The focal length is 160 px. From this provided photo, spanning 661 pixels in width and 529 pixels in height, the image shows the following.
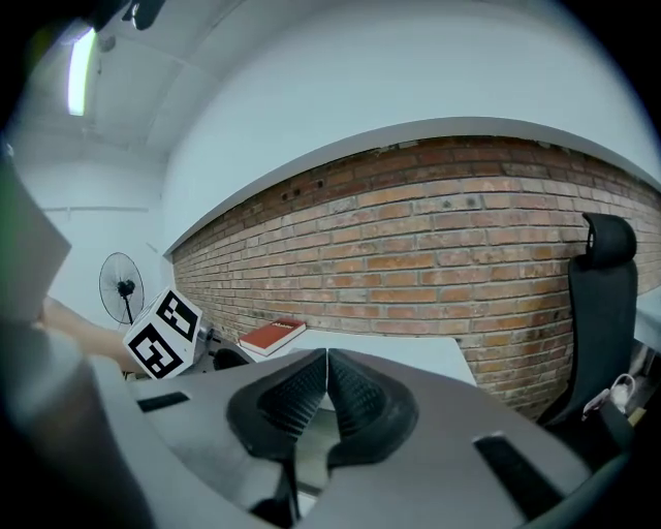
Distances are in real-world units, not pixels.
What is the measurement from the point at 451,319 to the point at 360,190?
54.1 cm

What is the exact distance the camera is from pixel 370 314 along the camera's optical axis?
21.48 inches

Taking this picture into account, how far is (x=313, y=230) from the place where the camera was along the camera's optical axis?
61.5 centimetres

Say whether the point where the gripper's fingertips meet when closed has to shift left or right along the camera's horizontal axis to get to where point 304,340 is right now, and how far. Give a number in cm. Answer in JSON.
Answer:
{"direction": "left", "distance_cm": 9.9}

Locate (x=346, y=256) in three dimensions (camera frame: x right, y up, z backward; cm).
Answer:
(5.4, 3.5, -56.7)

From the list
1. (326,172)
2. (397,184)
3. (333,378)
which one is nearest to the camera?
(333,378)

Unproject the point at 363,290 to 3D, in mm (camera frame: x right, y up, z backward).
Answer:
(113, -88, -550)

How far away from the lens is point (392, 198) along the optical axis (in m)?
0.478

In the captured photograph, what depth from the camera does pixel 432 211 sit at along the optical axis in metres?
0.430

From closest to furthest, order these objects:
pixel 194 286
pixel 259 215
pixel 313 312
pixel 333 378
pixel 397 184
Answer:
pixel 333 378 → pixel 397 184 → pixel 313 312 → pixel 259 215 → pixel 194 286

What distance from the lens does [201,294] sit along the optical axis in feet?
3.796

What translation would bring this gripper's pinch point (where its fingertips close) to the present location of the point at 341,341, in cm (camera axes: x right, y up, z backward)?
(4.3, -22.3, -43.4)

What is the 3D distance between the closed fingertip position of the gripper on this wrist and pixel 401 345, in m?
0.467

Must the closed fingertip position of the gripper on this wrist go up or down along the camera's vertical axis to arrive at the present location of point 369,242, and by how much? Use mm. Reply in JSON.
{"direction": "up", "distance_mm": 136}

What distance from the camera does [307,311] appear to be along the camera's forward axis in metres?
0.660

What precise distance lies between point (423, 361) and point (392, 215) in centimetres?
45.1

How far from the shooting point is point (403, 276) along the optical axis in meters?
0.488

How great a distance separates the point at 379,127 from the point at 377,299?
1.771 ft

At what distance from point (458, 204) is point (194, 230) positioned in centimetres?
164.3

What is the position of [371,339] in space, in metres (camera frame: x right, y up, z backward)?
(0.143, -0.264, -0.526)

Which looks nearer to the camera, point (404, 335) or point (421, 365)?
point (421, 365)

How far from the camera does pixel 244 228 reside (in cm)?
80.3

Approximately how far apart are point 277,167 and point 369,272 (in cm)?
50.8

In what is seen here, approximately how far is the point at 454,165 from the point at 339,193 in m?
0.415

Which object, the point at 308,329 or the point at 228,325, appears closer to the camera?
the point at 308,329

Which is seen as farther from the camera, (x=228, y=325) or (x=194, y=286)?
(x=194, y=286)

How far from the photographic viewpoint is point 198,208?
819mm
